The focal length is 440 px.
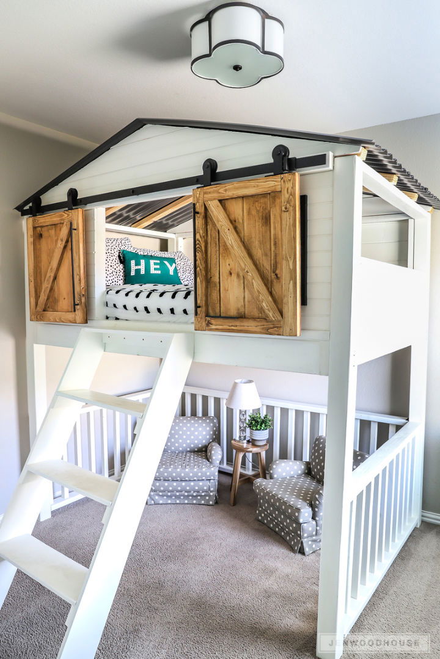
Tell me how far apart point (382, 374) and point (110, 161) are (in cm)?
227

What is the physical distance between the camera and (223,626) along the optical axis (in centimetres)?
205

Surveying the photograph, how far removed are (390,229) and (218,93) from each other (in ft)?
4.56

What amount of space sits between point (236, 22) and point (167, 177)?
712 mm

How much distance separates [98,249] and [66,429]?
3.30 ft

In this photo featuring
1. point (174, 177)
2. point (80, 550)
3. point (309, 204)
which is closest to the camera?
point (309, 204)

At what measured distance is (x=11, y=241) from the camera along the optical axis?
2992 mm

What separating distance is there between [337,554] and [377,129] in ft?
8.83

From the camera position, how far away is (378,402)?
124 inches

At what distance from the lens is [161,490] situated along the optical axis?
3.26 meters

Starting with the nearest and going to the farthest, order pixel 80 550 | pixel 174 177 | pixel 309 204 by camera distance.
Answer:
1. pixel 309 204
2. pixel 174 177
3. pixel 80 550

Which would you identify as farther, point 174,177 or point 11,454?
point 11,454

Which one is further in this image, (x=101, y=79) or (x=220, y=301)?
(x=101, y=79)

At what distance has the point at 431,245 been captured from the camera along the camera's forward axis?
2902 mm

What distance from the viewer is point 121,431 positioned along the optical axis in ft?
12.2

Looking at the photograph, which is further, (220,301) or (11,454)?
(11,454)

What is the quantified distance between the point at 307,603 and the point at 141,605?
0.83 meters

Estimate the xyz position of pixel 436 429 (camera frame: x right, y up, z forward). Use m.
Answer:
(1.45, -0.67, 2.94)

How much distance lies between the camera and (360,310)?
1768 millimetres

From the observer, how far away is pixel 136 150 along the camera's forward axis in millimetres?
2277

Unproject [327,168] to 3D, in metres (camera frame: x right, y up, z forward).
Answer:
(0.41, 0.61, 1.67)

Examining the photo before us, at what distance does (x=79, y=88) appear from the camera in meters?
2.48

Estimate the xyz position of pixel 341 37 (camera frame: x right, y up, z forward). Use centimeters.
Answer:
(54, 130, 195)
